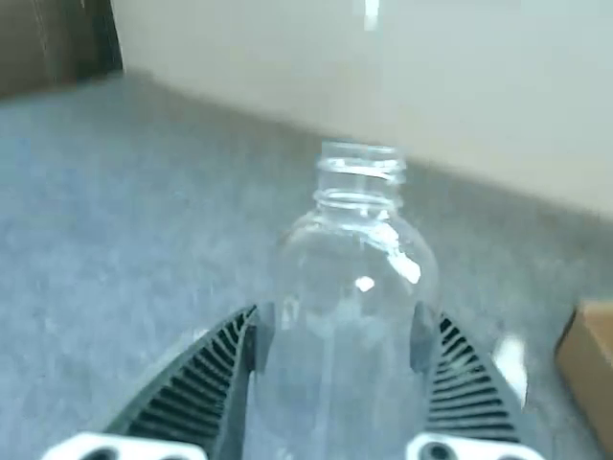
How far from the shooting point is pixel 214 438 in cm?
10.1

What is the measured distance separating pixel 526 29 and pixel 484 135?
0.324ft

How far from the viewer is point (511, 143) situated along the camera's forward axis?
0.418m

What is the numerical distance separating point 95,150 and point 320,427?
44.7 cm

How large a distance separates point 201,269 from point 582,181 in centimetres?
34.6

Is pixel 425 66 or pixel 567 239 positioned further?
pixel 425 66

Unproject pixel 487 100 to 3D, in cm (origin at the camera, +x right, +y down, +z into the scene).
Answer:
(16.2, -12.4, 41.3)

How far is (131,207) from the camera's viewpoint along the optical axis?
380 mm

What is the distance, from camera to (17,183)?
1.341 feet

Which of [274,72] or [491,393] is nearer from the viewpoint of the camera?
[491,393]

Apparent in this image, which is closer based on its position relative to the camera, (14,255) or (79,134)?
(14,255)

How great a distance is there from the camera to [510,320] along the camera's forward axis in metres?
0.284

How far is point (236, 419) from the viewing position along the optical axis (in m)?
0.111

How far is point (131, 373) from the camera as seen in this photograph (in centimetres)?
24.1

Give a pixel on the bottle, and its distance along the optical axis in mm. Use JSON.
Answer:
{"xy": [354, 278], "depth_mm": 121}

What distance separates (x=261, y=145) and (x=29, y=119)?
302 millimetres

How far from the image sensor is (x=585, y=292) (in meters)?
0.309

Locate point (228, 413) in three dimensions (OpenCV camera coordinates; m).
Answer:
(-0.022, 0.045, 0.106)
